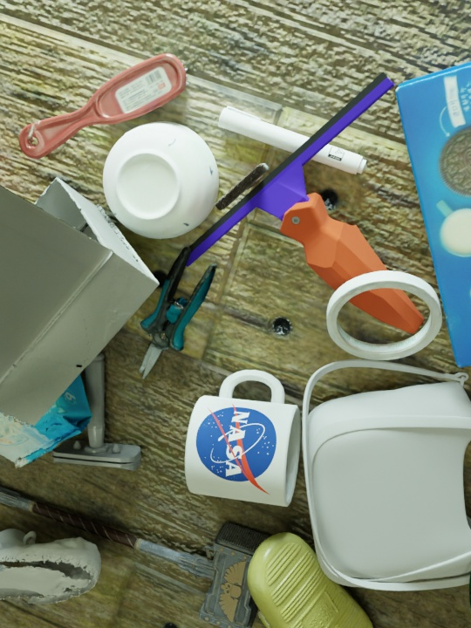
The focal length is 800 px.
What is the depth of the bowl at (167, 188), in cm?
71.4
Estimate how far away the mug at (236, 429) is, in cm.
74.4
